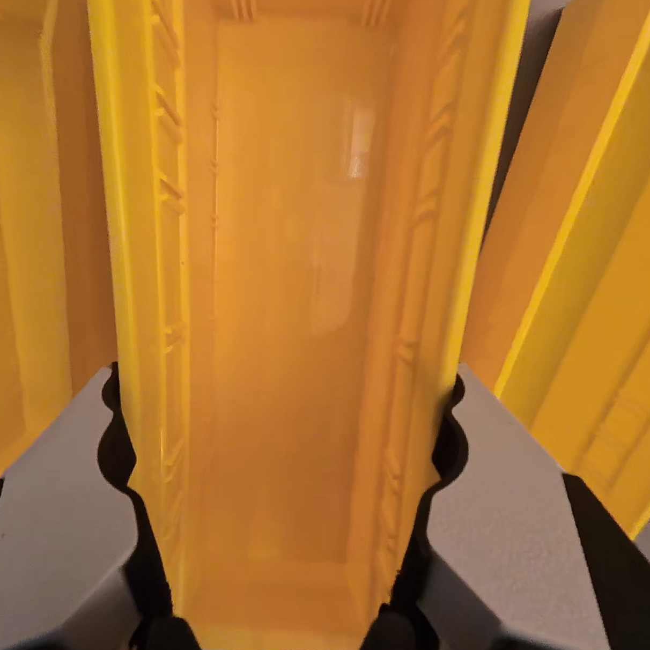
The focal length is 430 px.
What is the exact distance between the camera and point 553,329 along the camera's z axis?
0.304 meters

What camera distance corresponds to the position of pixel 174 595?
156 millimetres

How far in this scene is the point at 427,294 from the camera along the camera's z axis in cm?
13.8

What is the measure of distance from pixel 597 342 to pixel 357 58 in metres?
0.215

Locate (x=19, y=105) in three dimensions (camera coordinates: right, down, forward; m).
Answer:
(-0.173, -0.121, 0.251)

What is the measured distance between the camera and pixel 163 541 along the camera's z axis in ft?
0.468

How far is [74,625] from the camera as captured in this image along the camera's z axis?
52 millimetres

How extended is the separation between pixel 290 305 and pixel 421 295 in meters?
0.084

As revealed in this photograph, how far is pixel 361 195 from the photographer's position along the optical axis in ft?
0.673

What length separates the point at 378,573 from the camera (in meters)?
0.165

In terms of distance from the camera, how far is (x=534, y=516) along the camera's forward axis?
7.6cm

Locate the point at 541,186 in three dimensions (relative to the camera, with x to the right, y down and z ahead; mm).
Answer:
(95, -59, 215)

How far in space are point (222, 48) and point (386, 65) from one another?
68mm

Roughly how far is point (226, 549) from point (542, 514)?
0.192m

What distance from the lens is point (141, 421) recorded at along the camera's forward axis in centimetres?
12.2

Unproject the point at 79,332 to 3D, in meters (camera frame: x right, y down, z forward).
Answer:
(-0.121, 0.005, 0.204)

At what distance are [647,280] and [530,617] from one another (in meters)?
0.260
